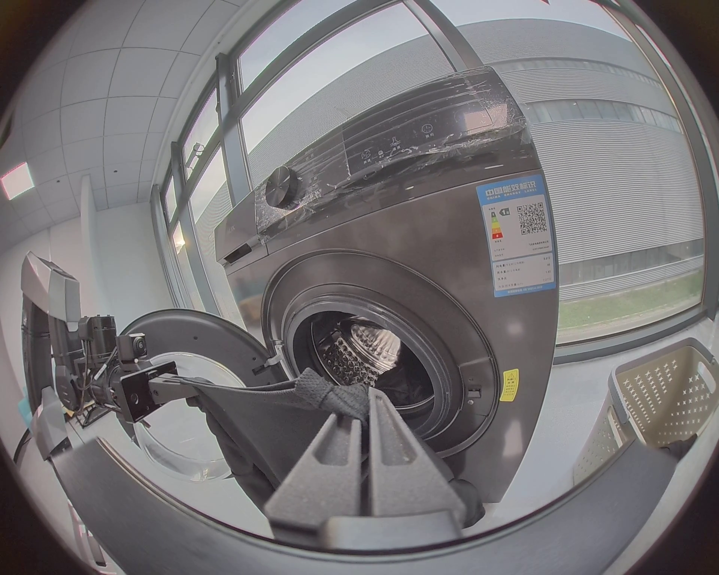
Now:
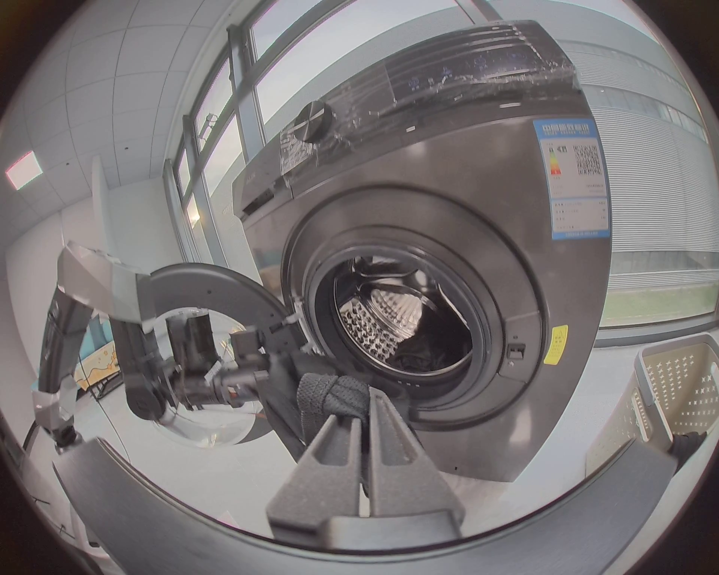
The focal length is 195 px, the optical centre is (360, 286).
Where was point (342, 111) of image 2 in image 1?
[306, 180]
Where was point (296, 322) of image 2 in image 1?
[277, 364]
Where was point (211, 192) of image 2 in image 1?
[196, 219]
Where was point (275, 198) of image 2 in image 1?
[252, 252]
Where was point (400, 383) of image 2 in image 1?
hidden
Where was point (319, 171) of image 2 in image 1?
[289, 234]
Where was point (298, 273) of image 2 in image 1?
[276, 319]
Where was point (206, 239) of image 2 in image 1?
[190, 265]
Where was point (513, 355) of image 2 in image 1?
[471, 394]
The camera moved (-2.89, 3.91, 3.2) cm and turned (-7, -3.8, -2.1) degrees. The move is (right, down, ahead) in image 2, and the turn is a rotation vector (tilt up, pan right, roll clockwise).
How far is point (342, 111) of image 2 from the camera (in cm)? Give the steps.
Same point in image 1: (306, 180)
Lens distortion: too large to triangulate
Estimated depth: about 18.0 cm
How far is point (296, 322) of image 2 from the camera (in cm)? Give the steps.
Same point in image 1: (277, 364)
Lens distortion: too large to triangulate
Estimated depth: about 40.0 cm
